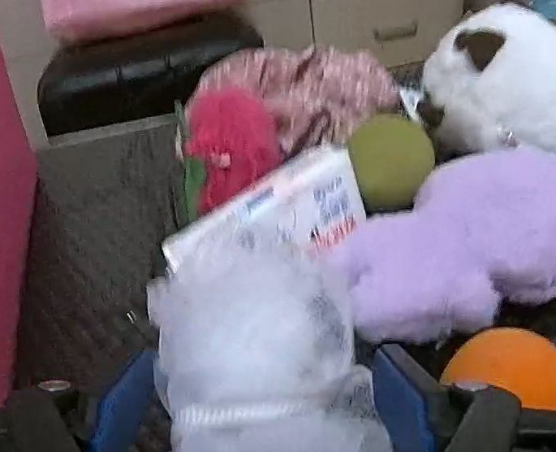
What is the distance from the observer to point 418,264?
0.613 ft

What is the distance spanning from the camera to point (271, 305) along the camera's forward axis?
0.134m

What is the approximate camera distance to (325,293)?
0.142 meters

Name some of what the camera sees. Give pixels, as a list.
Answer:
- white mesh pouf (258, 365)

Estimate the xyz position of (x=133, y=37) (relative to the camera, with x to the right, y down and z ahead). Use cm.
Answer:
(-22.2, -29.0, 88.7)

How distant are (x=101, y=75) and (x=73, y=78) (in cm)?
4.4

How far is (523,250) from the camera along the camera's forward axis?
0.594 ft

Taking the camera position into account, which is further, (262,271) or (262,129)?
(262,129)

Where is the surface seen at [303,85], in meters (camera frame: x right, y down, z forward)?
(0.012, -0.064, 0.271)

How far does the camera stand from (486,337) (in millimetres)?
155

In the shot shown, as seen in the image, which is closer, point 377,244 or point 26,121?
point 377,244

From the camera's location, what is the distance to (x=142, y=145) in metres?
0.330

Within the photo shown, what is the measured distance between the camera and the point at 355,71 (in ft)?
0.940

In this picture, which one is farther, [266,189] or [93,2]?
[93,2]

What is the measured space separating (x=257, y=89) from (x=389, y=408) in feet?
0.670

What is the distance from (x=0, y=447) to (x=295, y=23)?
1.094 m

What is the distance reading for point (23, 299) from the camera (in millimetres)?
236

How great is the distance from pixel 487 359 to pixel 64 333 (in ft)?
0.497
